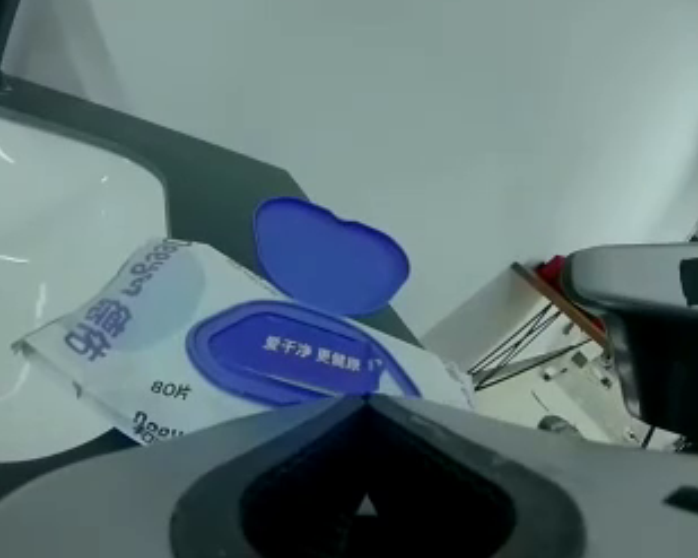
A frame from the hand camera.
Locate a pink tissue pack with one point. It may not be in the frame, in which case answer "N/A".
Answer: N/A
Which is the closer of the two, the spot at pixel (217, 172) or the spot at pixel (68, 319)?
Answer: the spot at pixel (68, 319)
